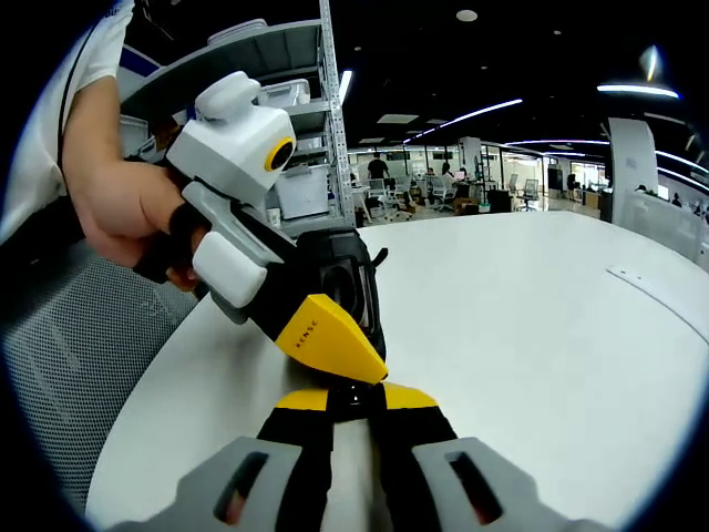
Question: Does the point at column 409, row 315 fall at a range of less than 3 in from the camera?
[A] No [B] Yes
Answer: A

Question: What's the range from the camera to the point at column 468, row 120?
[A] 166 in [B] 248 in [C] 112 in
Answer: A

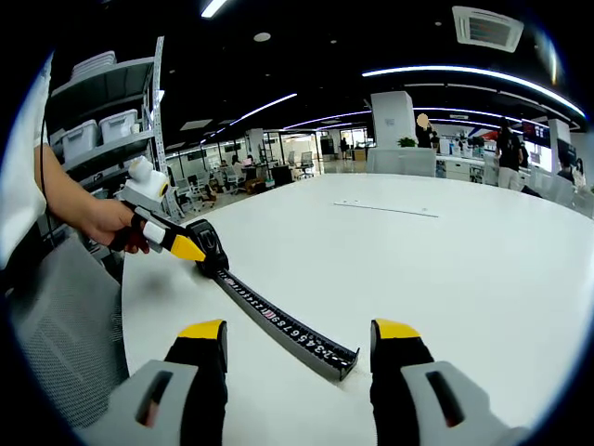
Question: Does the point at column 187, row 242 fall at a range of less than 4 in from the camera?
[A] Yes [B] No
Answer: B

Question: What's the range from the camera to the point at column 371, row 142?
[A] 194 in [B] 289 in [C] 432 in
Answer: A

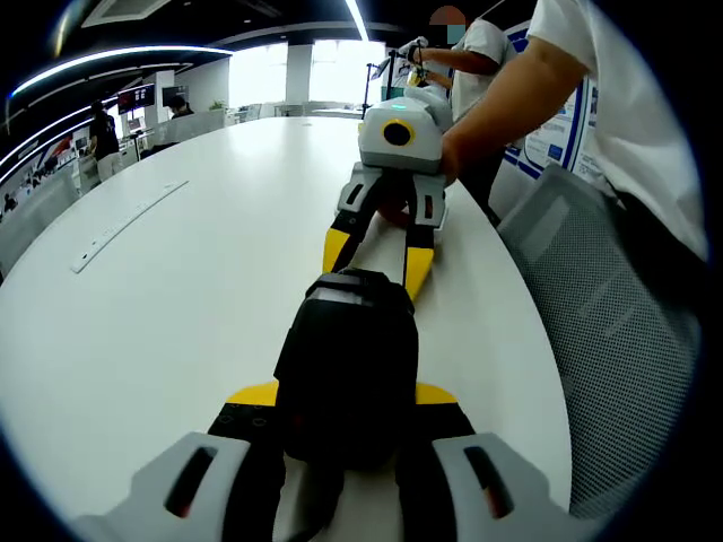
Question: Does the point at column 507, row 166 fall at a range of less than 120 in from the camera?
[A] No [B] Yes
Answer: B

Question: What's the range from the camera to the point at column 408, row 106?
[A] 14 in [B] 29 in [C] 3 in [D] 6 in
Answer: D

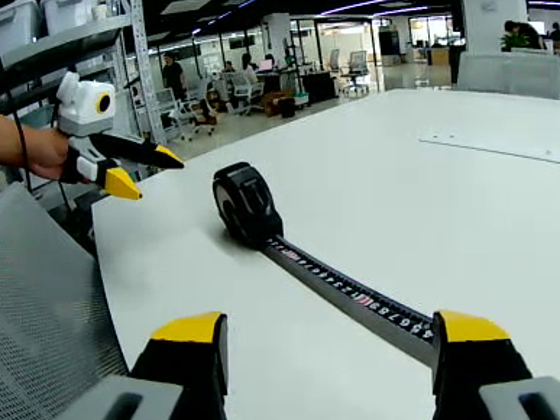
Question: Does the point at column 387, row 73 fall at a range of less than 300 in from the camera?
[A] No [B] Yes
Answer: B

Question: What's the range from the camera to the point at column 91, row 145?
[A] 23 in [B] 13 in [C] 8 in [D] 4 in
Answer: B

